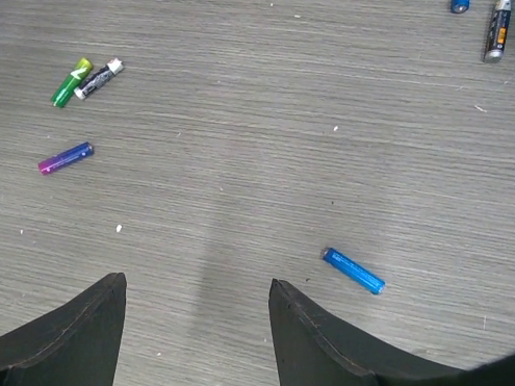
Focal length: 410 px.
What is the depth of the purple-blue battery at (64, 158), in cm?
32.4
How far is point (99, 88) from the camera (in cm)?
31.8
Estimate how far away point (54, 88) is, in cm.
32.4
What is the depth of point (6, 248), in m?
0.318
